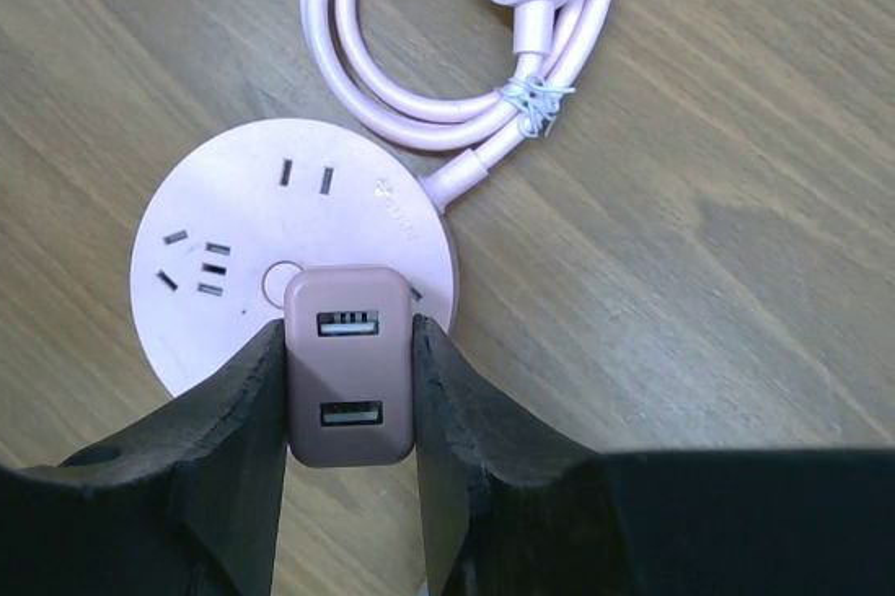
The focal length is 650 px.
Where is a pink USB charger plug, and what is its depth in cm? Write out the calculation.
Pixel: (351, 363)
Edge pixels: (348, 267), (348, 466)
Size in pixels = 466 − 267 = 199 px
True size ≈ 4.0 cm
Distance from the camera = focal length × true size ÷ size in pixels = 650 × 4.0 ÷ 199 = 13.1 cm
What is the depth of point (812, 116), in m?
0.20
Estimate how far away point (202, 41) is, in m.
0.23
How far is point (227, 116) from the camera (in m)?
0.23
